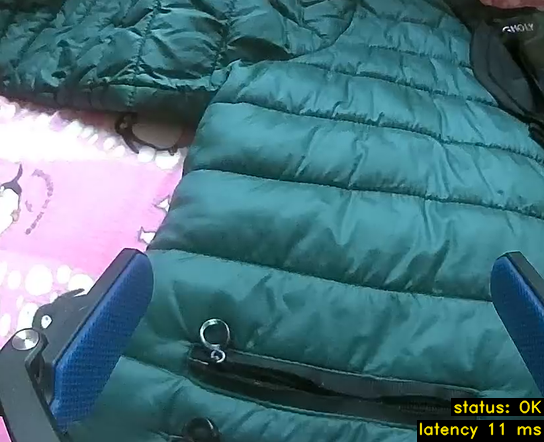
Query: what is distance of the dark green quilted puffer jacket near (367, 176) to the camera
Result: approx. 0.192m
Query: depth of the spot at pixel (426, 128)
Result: approx. 0.213m
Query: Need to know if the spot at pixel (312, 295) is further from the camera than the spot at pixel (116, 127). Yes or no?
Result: no
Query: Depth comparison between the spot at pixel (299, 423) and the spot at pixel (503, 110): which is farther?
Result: the spot at pixel (503, 110)
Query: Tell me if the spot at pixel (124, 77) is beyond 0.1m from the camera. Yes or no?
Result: yes
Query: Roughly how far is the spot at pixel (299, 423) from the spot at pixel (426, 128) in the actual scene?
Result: approx. 0.166m
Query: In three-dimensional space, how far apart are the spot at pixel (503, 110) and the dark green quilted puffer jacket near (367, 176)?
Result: approx. 0.121m
